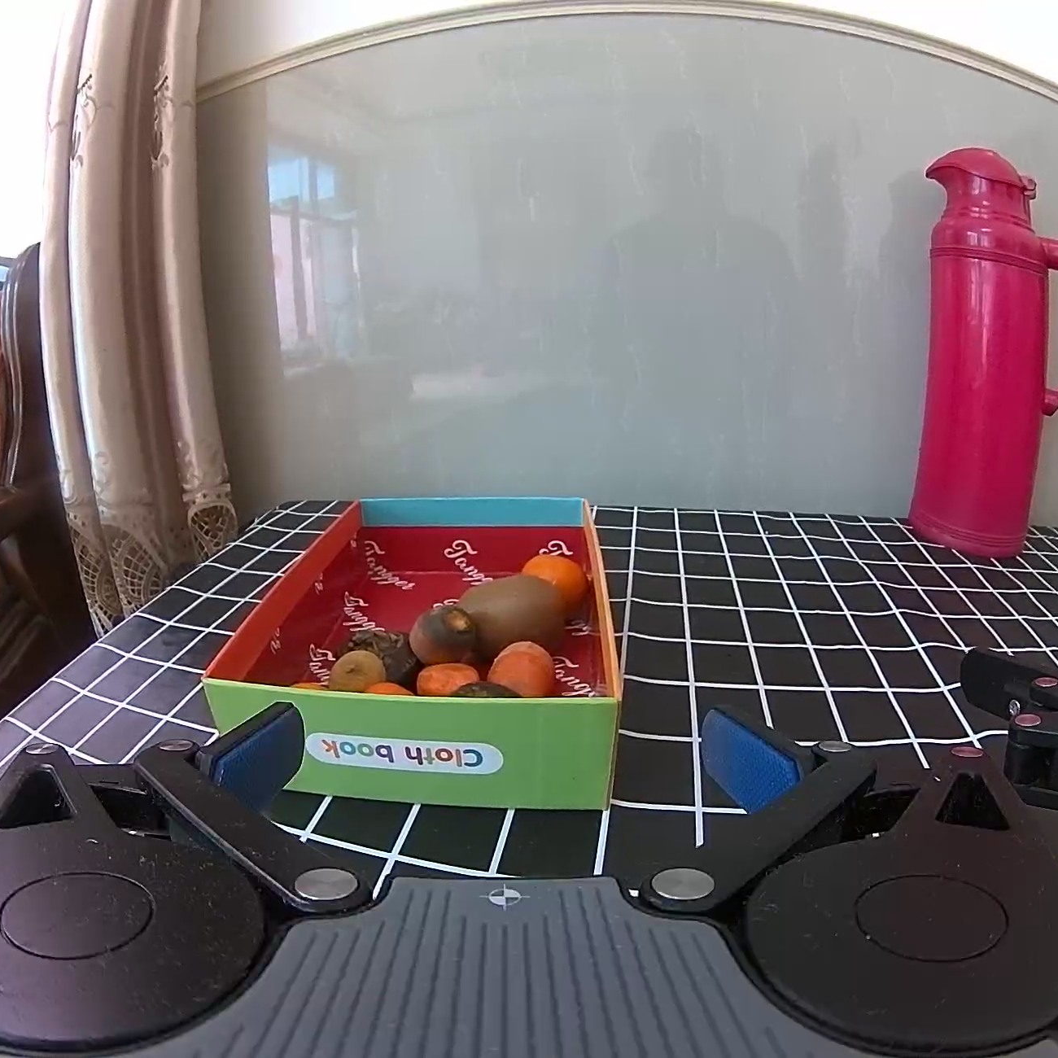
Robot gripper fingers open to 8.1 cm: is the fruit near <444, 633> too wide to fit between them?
no
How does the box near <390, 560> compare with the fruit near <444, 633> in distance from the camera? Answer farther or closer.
farther
